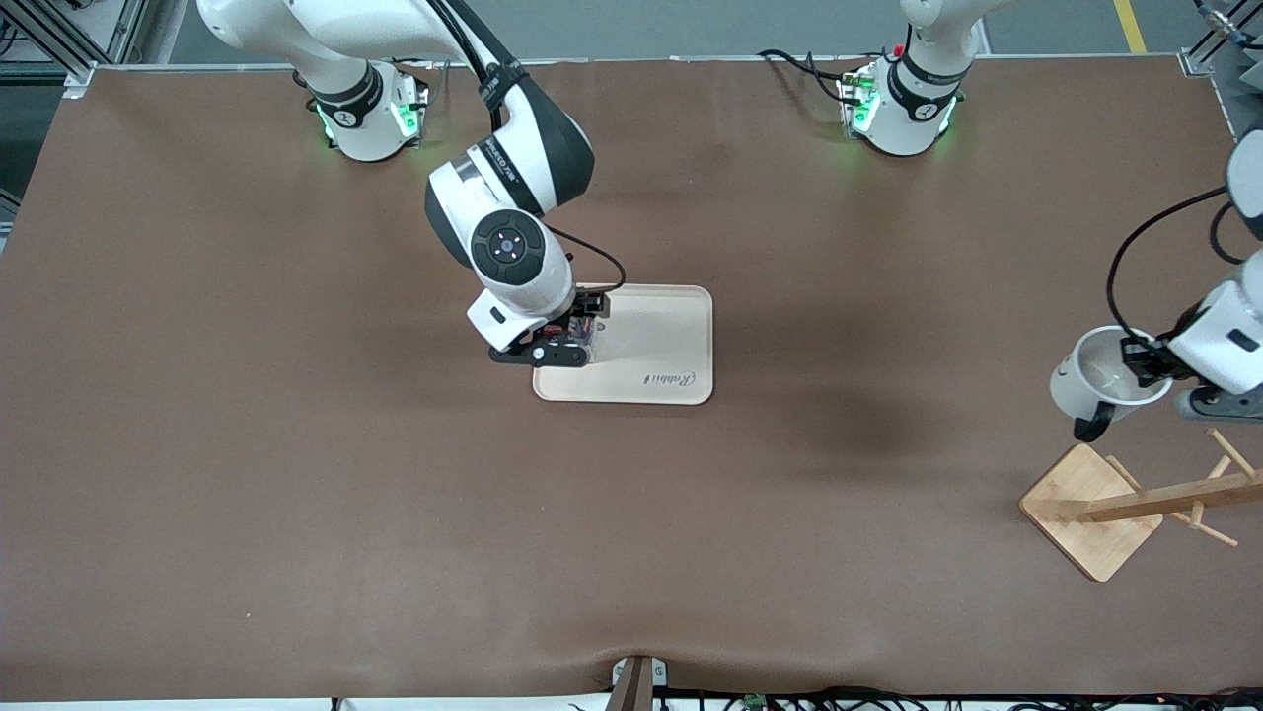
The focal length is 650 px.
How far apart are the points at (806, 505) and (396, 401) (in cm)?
70.4
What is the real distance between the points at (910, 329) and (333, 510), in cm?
101.8
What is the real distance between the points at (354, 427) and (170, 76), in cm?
90.4
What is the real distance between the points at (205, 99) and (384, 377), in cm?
76.6
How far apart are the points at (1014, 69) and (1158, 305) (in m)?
0.554
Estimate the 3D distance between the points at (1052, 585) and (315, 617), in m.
1.125
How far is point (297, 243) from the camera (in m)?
1.224
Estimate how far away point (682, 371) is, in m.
1.116
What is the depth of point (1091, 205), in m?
1.224
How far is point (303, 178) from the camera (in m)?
1.273
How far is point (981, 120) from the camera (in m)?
1.291
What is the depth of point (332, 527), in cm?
104.1
